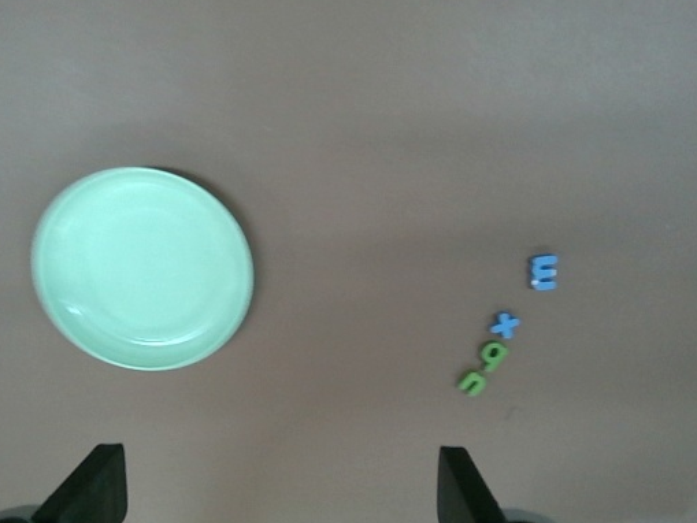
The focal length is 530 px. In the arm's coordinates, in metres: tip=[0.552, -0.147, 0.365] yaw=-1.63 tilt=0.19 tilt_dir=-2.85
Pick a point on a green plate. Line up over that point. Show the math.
Green plate: pixel (141, 263)
Going straight down, the gripper lands at: (278, 238)
Error right in the image: about -0.135 m
Error up in the image: about -0.020 m
Image right, in the arm's axes = (cos(yaw), sin(yaw)) = (cos(-1.63), sin(-1.63)) = (-0.059, -0.998)
Image up, in the arm's axes = (-sin(yaw), cos(yaw)) = (0.998, -0.059)
Move = error right * image right + error up * image up = -0.135 * (-0.059, -0.998) + (-0.020) * (0.998, -0.059) = (-0.012, 0.136) m
Target = tip + move = (0.552, -0.147) + (-0.012, 0.136) = (0.540, -0.011) m
Distance to move = sqrt((-0.012)^2 + 0.136^2) = 0.137 m
Already lined up (within 0.02 m)? 0.137 >= 0.02, so no
